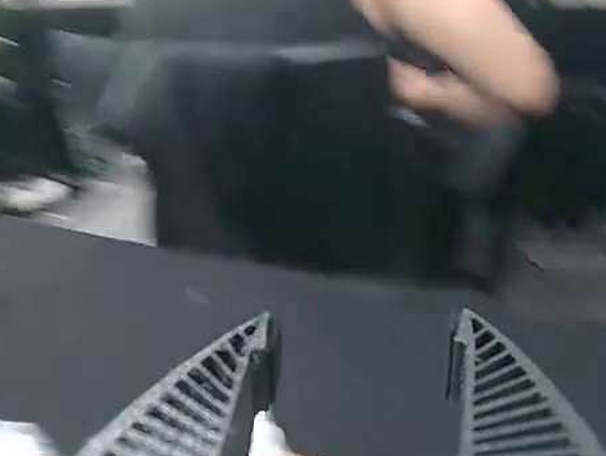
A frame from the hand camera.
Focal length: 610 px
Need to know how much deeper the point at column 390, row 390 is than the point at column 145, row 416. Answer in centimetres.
About 32.9 centimeters
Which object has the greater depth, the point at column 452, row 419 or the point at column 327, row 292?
The point at column 327, row 292
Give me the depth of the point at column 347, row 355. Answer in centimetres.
About 45.6 centimeters
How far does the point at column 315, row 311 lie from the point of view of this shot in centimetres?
About 49.6 centimeters
